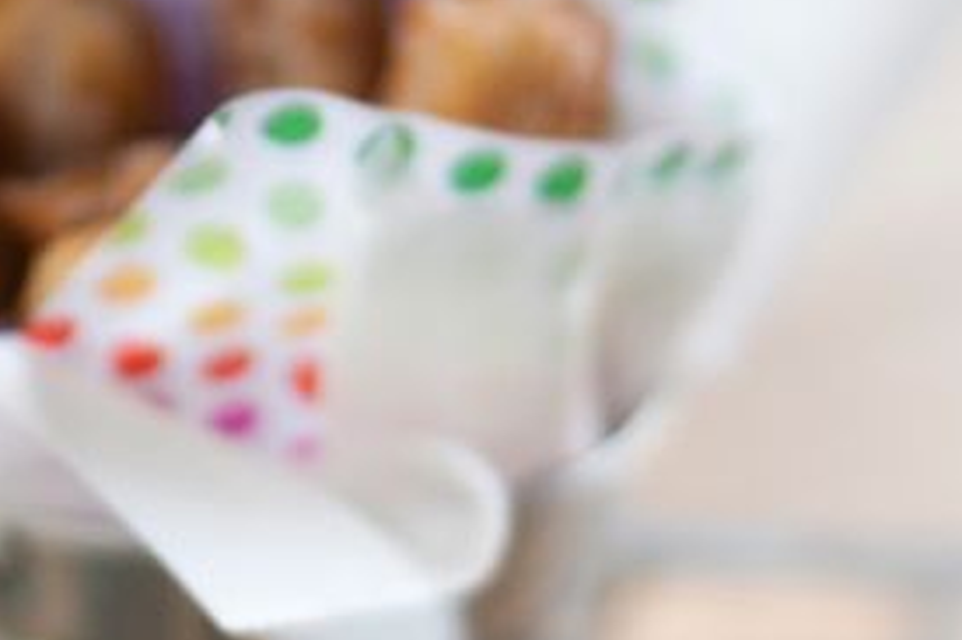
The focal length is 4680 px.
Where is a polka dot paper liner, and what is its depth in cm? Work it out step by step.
Position in the image: (309, 236)
Endpoints: (29, 333), (743, 138)
Size in the image = sqrt((743 - 29)^2 + (333 - 138)^2) = 740 px
True size: about 10.1 cm
Depth = focal length * true size / size in the image = 4680 * 10.1 / 740 = 63.9 cm
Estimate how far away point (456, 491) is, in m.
0.654
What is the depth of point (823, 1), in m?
0.722
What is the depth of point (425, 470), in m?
0.656
